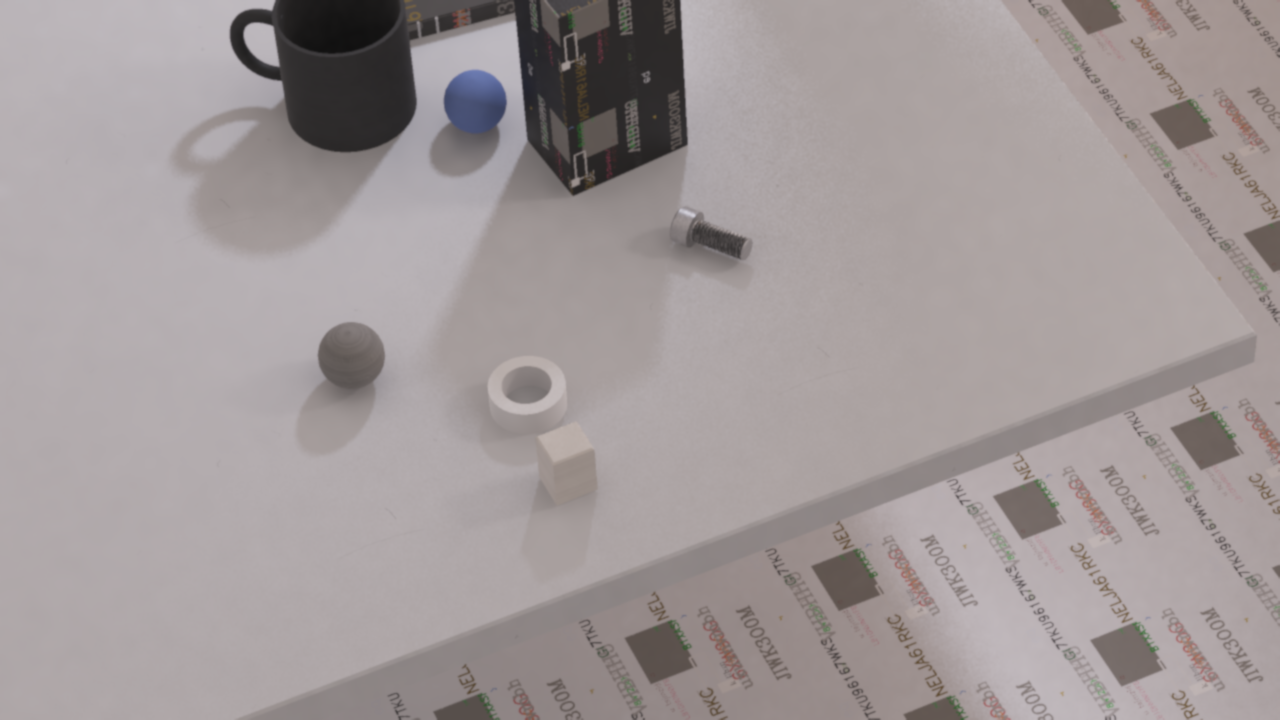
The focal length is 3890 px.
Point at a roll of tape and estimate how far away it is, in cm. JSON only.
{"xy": [532, 412], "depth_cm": 243.6}
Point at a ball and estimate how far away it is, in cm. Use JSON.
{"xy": [475, 101], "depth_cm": 259.9}
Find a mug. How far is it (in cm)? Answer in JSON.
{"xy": [338, 68], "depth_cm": 256.5}
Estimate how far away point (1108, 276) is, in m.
2.517
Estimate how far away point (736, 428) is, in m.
2.445
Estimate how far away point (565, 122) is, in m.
2.536
